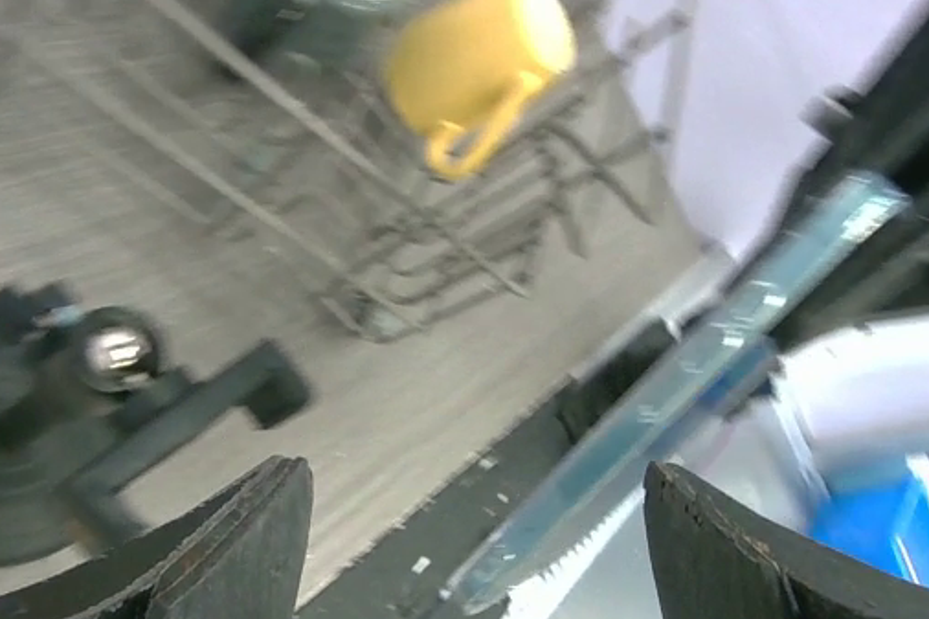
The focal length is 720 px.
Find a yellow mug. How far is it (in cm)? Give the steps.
Location: (467, 68)
Edges: (421, 15), (524, 110)
Span in pixels = √((524 − 421)² + (110 − 15)²) = 140 px
Actual span ≈ 9.1 cm
Distance from the camera = focal length × actual span ÷ span in pixels = 720 × 9.1 ÷ 140 = 46.8 cm
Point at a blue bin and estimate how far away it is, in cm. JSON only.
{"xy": [887, 528], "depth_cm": 76.8}
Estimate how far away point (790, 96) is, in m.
0.740
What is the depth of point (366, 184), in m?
0.493
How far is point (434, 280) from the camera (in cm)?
53.2
